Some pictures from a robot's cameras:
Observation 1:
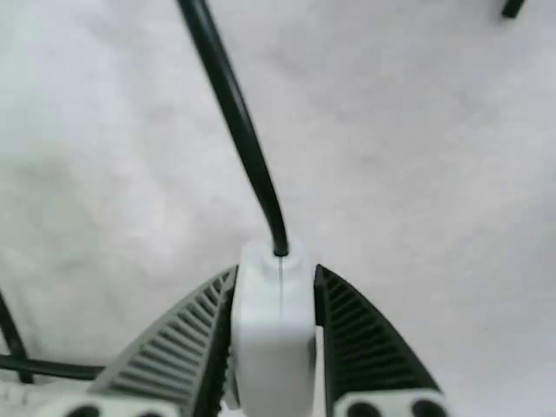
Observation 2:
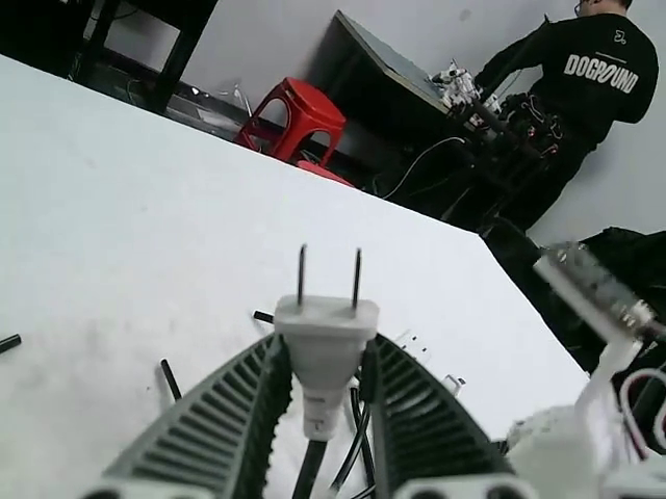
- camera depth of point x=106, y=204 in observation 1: 13 centimetres
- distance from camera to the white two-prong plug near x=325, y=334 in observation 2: 11 centimetres
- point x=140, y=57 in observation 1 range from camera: 11 centimetres
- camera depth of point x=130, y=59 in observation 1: 11 centimetres
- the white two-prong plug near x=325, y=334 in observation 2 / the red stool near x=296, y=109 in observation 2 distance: 172 centimetres
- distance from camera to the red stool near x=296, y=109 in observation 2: 175 centimetres
